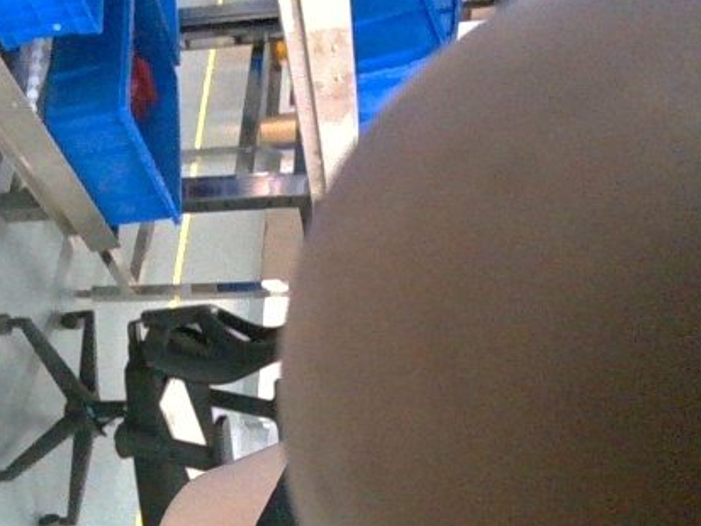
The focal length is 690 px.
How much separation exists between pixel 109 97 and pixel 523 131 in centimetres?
122.7

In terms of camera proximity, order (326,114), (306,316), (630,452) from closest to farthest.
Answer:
1. (630,452)
2. (306,316)
3. (326,114)

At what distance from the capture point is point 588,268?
0.209 feet

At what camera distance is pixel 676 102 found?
6.5 centimetres

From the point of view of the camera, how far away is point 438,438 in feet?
0.23

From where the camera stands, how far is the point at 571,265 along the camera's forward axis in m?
0.06

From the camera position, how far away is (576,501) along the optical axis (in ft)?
0.20

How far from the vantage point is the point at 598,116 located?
0.07 meters

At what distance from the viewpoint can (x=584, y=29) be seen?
7.3cm

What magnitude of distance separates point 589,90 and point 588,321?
0.02 m

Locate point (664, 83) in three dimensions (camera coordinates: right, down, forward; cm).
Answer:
(2.9, -1.6, 6.7)

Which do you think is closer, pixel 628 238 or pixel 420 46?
pixel 628 238

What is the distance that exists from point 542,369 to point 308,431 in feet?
0.10

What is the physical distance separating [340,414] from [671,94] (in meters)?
0.05

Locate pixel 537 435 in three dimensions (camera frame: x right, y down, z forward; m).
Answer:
(0.017, 0.016, 0.064)

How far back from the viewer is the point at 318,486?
3.16 inches

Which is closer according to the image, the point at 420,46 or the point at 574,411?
the point at 574,411

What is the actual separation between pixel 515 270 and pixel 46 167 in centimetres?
127.5

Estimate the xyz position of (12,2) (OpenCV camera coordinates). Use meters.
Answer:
(-0.500, -0.387, 0.999)

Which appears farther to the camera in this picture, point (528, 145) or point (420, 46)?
point (420, 46)

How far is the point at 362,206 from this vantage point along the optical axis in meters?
0.08

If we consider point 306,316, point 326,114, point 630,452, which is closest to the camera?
point 630,452
